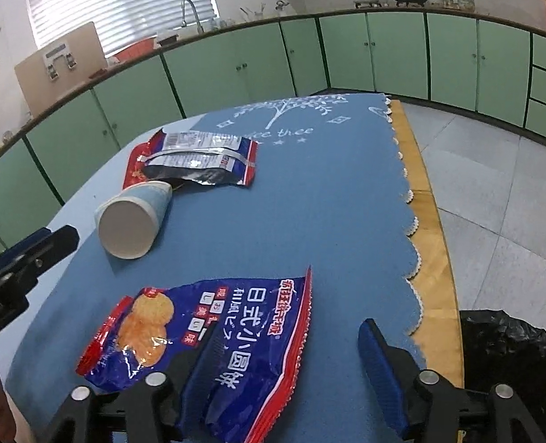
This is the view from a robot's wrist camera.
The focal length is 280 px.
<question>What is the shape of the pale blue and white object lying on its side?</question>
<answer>It is roughly cylindrical, with a round end.</answer>
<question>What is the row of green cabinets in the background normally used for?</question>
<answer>The cabinets are normally used for storing household items.</answer>
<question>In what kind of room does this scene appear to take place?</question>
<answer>A kitchen.</answer>
<question>Is the surface at [80, 103] located more distant from the camera compared to the surface at [304, 82]? (yes/no)</question>
<answer>No.</answer>
<question>What's the camera depth reading for the blue snack bag located at [262, 355] in centimeters? Leave out the unit.</question>
<answer>11.2</answer>
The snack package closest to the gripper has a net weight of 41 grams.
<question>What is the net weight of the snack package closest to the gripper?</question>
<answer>The net weight of that snack package is 41 grams.</answer>
